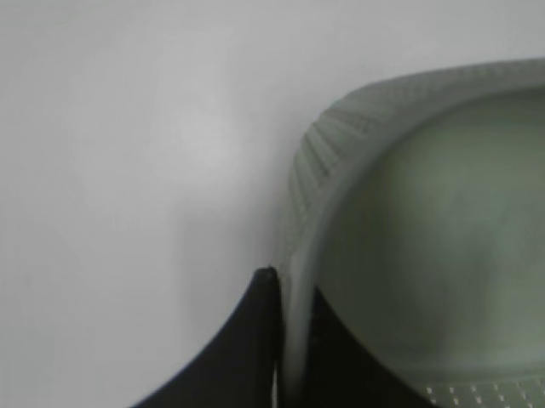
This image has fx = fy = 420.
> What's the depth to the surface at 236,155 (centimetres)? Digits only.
22.9
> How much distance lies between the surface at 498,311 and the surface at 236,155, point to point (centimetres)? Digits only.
14.8
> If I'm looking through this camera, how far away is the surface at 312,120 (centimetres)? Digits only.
22.4
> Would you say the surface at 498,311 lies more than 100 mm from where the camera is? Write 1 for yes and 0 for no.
1
